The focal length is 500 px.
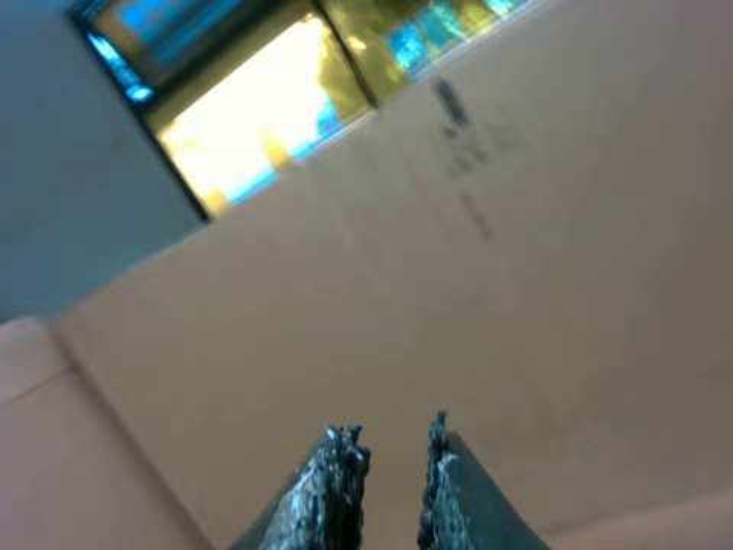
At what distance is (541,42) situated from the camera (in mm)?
611

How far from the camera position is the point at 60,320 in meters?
1.075

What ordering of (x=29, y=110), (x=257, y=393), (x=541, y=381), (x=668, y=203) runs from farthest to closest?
(x=29, y=110)
(x=257, y=393)
(x=541, y=381)
(x=668, y=203)

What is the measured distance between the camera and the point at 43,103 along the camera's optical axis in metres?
2.941

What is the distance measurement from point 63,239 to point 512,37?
3.341 m

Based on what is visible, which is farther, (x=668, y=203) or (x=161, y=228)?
(x=161, y=228)

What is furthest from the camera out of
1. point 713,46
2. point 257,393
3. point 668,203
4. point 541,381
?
point 257,393

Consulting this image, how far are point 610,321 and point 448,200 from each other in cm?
29.4

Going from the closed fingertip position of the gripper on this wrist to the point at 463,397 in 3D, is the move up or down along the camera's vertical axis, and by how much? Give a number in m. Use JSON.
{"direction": "down", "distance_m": 0.169}

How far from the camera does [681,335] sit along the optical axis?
67.0 cm

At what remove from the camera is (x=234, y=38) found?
2.679 m

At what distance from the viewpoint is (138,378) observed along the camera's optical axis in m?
1.045

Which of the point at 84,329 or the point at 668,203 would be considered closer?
the point at 668,203

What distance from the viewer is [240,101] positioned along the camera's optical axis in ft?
9.168

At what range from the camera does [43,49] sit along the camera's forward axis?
9.268ft

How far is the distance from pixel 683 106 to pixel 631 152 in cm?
7.8

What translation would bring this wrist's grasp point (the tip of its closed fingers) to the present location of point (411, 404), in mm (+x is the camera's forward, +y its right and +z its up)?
(750, 73, -186)

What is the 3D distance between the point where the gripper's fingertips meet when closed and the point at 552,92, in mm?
644

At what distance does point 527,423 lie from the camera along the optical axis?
78.7cm

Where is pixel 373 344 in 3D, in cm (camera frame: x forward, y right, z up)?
(83.6, 1.3, -11.7)

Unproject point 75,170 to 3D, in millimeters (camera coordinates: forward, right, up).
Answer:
(3048, -1725, 623)

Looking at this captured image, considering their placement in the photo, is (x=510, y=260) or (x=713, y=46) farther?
(x=510, y=260)

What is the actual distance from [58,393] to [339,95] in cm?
204.3

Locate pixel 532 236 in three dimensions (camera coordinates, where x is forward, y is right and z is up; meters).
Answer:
(0.697, 0.239, 0.056)

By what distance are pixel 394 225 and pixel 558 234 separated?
0.240m

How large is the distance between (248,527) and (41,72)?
2918 millimetres

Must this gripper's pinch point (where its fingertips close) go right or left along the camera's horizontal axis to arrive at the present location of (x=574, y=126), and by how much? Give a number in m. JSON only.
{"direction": "right", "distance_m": 0.269}
